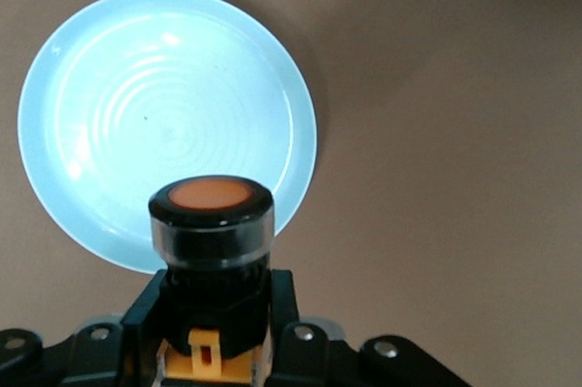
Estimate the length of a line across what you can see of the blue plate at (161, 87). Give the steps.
Physical size ≈ 18.2 cm
Edges: (26, 168), (302, 79)
Size in pixels = √((302 - 26)² + (168 - 79)²) = 290 px
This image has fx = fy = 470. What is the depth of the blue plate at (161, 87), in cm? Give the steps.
Depth = focal length · physical size / size in pixels = 470 · 18.2 / 290 = 29.5 cm
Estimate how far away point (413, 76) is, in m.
0.299
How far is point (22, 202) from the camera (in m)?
0.323
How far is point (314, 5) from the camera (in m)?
0.287
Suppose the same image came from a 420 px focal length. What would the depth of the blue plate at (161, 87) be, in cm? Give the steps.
Depth = focal length · physical size / size in pixels = 420 · 18.2 / 290 = 26.4 cm
